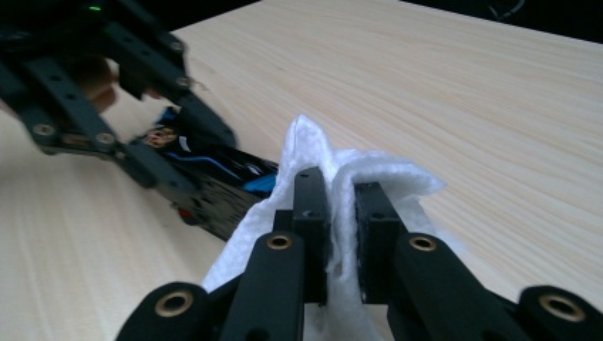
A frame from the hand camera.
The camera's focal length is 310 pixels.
Taking depth into account, point [443, 131] and the wipe near [356, 176] are 18.3 cm apart.
Point [315, 277] sits 7.7 cm from the camera.
The segment joining point [315, 277] and point [542, 47] has a length of 39.3 cm.
The distance between the lens and the wipe near [356, 176] is 9.5 cm.
Point [221, 327] lies at a distance from point [101, 147] of about 11.5 cm.
From the lens, point [443, 131] is about 24.7 cm away.
